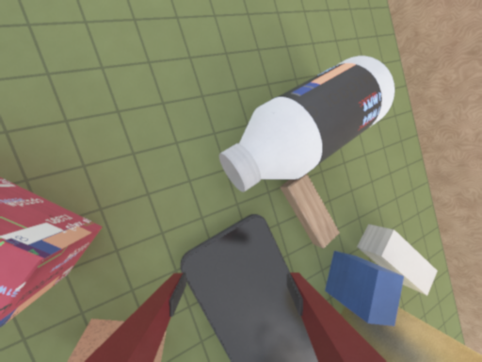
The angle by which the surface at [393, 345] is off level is 90°.
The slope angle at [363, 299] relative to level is 90°.
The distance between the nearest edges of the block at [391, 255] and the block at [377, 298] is 0.3 in.
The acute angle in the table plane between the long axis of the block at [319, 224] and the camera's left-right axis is 57°.
